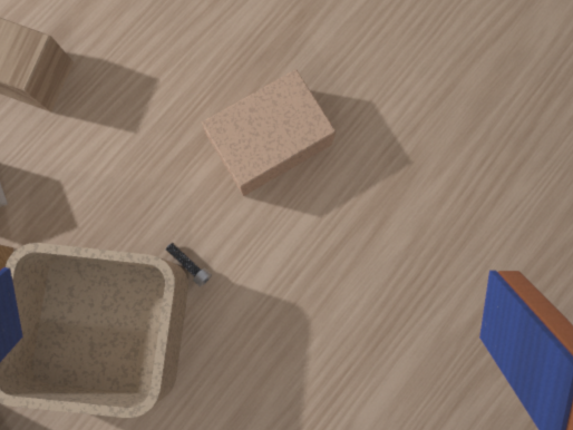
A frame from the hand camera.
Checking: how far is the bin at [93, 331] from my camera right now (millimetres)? Roughly 377 millimetres.
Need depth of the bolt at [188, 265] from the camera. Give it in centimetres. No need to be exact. It's roughly 38 centimetres from the lens.
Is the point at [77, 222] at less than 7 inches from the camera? No.
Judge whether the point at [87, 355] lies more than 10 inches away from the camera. Yes.
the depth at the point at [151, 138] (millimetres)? About 404 millimetres from the camera.
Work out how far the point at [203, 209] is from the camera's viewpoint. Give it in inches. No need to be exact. Roughly 16 inches.
